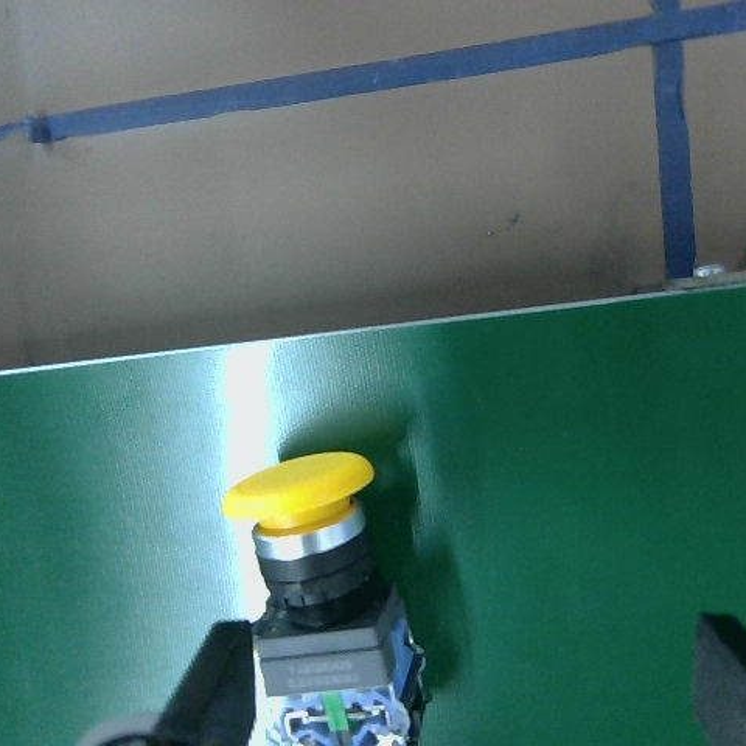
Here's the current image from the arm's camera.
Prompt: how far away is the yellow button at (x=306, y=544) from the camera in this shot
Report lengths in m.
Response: 0.178 m.

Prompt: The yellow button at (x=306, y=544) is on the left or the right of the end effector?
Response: Left.

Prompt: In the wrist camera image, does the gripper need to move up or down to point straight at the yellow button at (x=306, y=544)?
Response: Up.

